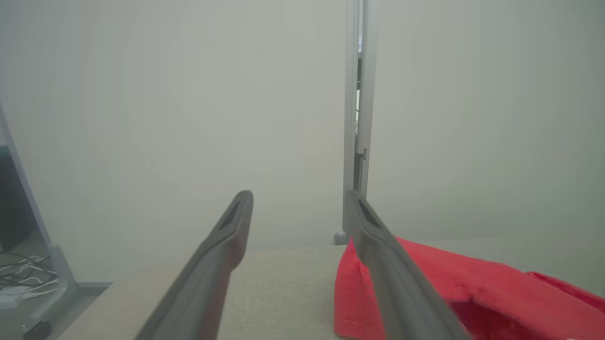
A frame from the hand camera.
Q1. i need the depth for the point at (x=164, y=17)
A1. 53.1 cm

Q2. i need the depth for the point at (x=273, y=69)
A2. 57.5 cm

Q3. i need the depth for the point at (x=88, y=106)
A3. 58.8 cm

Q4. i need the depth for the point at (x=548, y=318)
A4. 17.9 cm

